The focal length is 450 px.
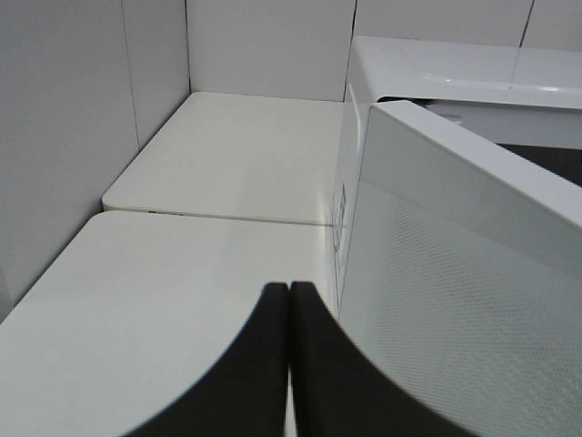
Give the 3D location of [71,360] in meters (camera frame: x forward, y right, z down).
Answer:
(0.405, -0.195, 0.144)

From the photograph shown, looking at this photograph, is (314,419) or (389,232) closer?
(314,419)

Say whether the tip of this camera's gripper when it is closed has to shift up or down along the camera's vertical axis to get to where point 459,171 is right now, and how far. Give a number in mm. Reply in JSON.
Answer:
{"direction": "up", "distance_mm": 46}

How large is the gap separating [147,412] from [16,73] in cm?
34.0

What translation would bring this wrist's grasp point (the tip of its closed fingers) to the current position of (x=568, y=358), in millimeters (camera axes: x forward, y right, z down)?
(69, 117, 35)

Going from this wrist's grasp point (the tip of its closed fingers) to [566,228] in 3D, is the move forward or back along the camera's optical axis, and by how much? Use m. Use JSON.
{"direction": "forward", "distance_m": 0.063}

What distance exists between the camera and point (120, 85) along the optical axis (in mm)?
680

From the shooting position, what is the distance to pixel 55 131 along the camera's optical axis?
514 mm

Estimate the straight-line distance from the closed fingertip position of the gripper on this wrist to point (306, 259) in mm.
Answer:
415

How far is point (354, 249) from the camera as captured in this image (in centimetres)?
35.4

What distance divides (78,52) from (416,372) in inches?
20.49

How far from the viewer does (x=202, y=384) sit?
0.239 ft

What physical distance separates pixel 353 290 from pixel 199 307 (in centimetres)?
17.8

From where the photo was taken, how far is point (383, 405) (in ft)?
0.21

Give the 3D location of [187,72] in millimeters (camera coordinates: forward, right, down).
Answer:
(1038, -234, -291)

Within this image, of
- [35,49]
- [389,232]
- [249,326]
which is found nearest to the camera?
[249,326]

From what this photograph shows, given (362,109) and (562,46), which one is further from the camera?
(562,46)

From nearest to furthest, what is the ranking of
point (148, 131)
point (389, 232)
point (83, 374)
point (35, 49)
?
1. point (389, 232)
2. point (83, 374)
3. point (35, 49)
4. point (148, 131)

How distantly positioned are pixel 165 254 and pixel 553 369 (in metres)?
0.43

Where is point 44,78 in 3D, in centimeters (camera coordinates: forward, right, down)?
(48.9, -26.4, -12.9)

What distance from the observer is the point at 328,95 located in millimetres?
1022

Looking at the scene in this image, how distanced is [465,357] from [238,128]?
690mm

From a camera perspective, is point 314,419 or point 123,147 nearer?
point 314,419

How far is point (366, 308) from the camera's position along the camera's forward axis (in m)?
0.35

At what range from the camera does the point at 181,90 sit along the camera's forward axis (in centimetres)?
99.0

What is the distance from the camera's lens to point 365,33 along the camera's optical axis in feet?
3.10

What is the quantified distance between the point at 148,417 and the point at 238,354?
329 mm
